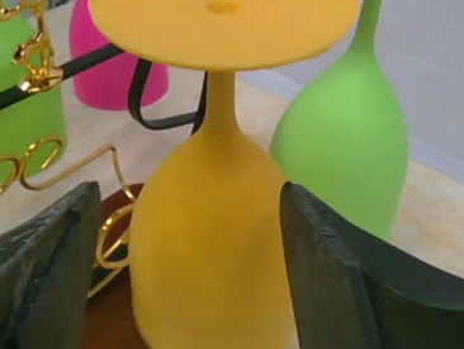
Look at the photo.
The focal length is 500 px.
the stem seen at (370, 9) distance along gripper axis	0.12 metres
lateral correction for the stem seen at (370, 9)	right
